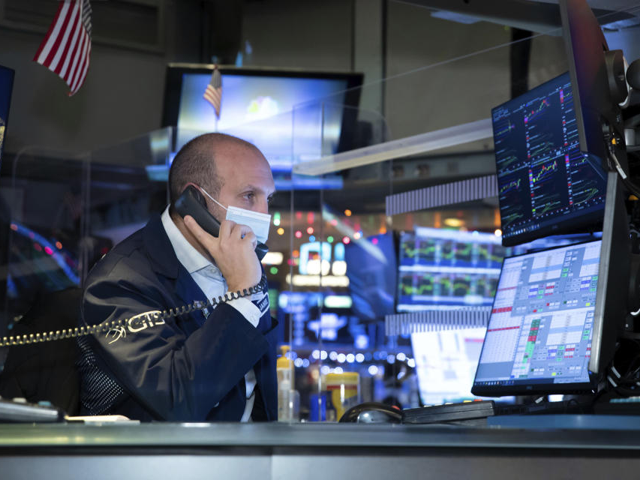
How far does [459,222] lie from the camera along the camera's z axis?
3159 millimetres

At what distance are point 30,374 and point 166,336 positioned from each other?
2.67 feet

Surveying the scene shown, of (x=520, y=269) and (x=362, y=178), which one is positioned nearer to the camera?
(x=520, y=269)

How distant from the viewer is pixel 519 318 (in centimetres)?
188

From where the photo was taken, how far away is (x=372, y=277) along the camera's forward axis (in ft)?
11.1

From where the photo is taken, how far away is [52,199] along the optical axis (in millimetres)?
4631

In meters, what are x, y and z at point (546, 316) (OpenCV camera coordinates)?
(0.51, 0.17, 1.80)

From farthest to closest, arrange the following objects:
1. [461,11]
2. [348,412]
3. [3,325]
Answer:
[3,325]
[461,11]
[348,412]

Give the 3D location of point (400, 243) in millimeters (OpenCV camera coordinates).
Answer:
(335, 14, 3349)

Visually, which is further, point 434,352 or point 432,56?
point 432,56

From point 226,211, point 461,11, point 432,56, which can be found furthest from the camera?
point 432,56

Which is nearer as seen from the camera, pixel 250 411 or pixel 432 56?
pixel 250 411

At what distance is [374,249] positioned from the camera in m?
3.44

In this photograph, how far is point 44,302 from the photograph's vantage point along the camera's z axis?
2417 millimetres

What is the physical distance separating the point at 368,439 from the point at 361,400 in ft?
8.29

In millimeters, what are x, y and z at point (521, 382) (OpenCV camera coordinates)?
(455, 322, 1809)

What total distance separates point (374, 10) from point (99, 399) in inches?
178

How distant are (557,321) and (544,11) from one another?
5.30 feet

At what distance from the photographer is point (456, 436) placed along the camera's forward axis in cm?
84

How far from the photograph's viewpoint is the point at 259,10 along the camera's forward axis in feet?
20.5

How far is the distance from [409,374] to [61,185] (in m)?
2.52

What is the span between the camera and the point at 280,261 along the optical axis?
11.0 ft

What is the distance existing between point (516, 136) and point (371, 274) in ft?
4.43
